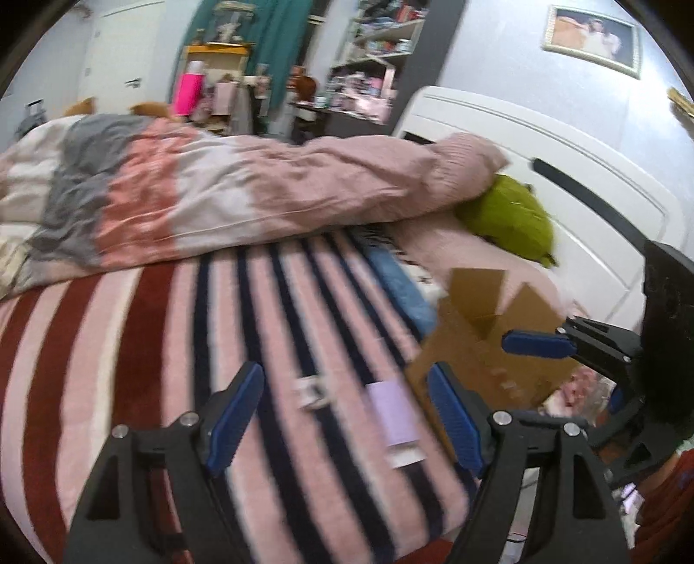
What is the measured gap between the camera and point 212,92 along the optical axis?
1646 mm

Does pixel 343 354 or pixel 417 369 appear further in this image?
pixel 343 354

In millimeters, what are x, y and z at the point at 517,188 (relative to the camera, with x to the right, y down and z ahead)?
(521, -319, 638)

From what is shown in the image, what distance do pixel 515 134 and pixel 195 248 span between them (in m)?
1.095

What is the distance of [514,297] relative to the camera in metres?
0.336

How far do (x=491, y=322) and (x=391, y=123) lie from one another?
140.6 cm

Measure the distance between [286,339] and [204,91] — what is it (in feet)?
8.403

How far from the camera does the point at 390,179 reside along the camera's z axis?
0.537 metres

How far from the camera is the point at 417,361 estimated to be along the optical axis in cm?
33.8

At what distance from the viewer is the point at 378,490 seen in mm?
224

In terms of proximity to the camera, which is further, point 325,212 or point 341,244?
point 341,244

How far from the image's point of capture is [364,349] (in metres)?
0.385

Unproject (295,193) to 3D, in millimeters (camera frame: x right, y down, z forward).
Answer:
(-97, -193, 481)

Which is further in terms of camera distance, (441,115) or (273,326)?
(441,115)

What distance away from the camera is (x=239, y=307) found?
0.375 meters

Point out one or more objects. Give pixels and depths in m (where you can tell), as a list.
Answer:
- cardboard box (491, 342)
- striped bedspread (130, 346): 0.254 m

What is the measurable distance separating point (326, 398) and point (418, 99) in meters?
1.553

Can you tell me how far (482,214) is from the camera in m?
0.671
